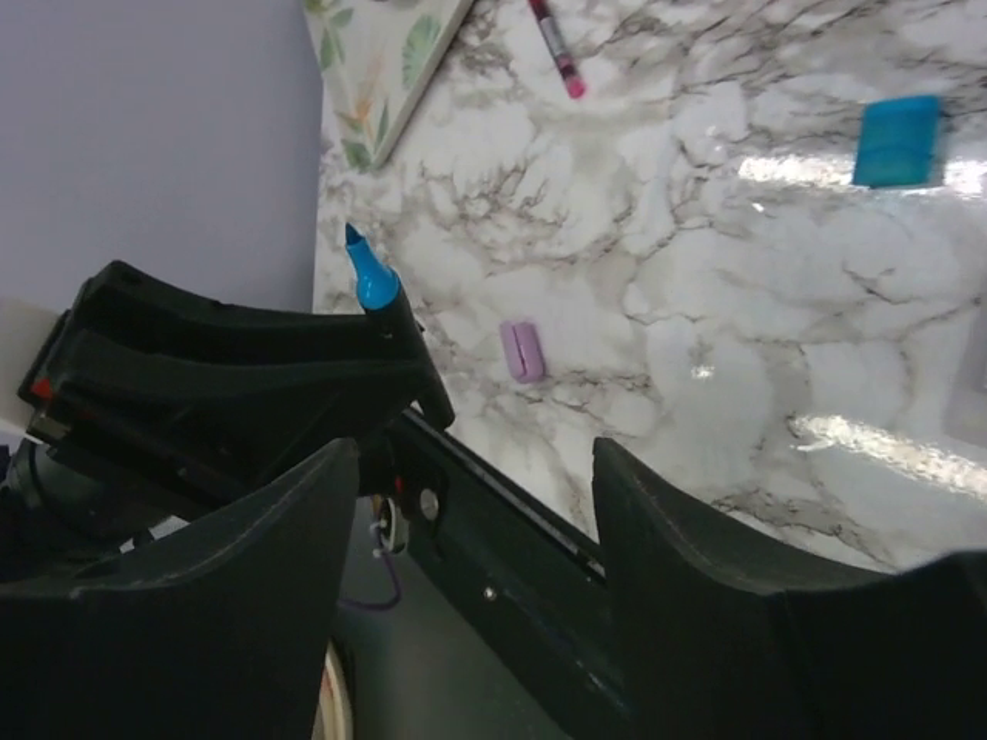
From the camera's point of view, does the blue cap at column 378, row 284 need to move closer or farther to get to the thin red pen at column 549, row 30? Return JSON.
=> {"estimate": "farther"}
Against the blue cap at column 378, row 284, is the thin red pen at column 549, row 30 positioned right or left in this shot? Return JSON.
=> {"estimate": "right"}
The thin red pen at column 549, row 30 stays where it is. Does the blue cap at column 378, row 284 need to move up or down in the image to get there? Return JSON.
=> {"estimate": "up"}
